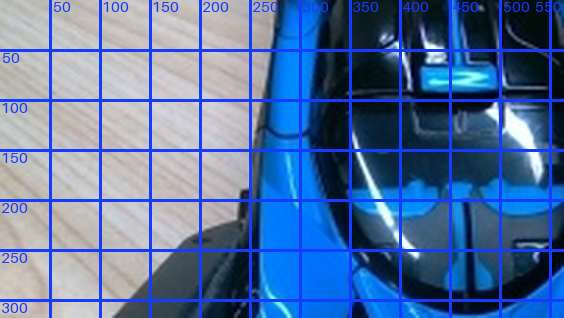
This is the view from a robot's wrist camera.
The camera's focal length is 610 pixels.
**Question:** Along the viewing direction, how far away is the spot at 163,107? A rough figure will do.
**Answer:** ~14cm

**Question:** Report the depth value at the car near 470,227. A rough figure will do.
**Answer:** ~7cm

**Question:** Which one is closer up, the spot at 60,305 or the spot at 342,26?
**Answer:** the spot at 342,26

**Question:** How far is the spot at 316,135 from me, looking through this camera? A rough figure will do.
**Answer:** ~8cm

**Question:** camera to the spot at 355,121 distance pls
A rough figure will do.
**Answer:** ~8cm

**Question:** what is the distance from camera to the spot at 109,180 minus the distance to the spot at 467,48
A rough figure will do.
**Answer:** ~5cm

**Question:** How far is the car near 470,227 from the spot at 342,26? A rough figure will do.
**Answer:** ~3cm

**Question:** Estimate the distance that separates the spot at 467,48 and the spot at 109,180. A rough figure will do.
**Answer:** ~8cm

